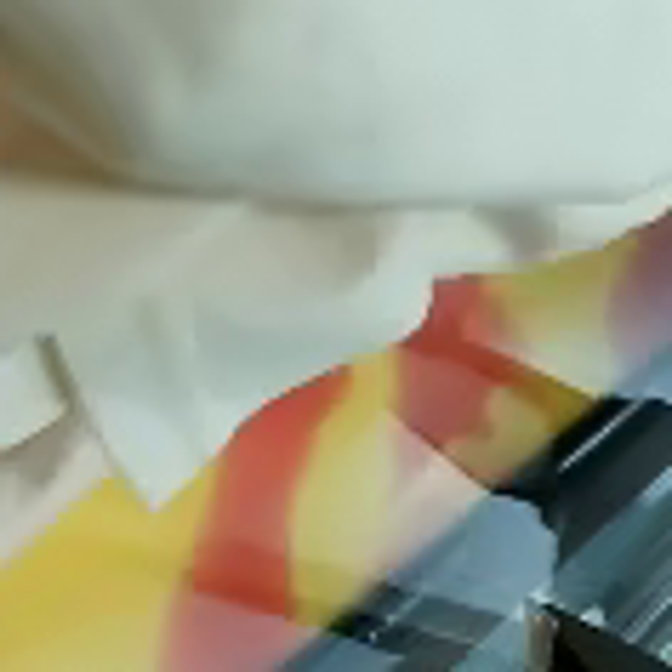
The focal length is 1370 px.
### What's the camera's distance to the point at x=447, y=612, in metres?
The depth is 0.46 metres.

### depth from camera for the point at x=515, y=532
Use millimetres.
Approximately 495 millimetres.

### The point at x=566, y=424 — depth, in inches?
20 inches or so.

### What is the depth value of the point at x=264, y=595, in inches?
I'd estimate 16 inches.

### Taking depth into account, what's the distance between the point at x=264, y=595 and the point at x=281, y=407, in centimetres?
I get 6 centimetres.

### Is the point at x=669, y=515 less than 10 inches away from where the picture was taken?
no

